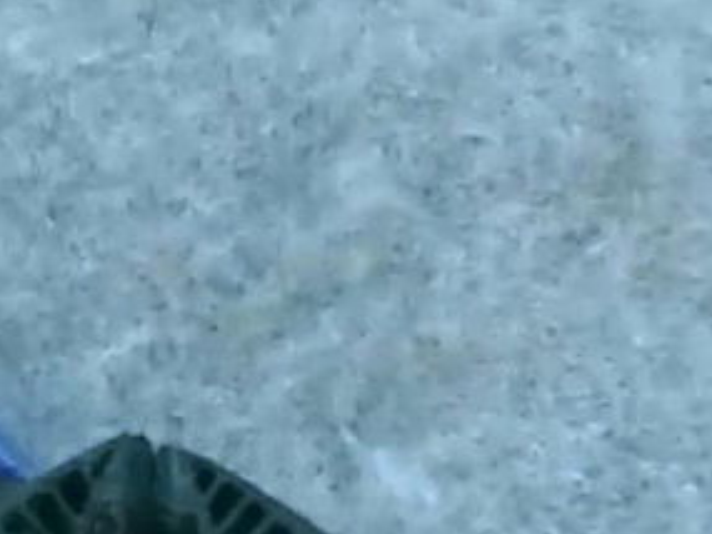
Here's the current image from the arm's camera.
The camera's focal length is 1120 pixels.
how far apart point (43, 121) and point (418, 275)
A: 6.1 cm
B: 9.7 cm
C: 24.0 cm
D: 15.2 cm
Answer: A
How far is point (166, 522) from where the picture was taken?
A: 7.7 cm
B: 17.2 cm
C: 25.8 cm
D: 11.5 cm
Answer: D
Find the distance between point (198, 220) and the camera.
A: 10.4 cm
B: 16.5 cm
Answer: B
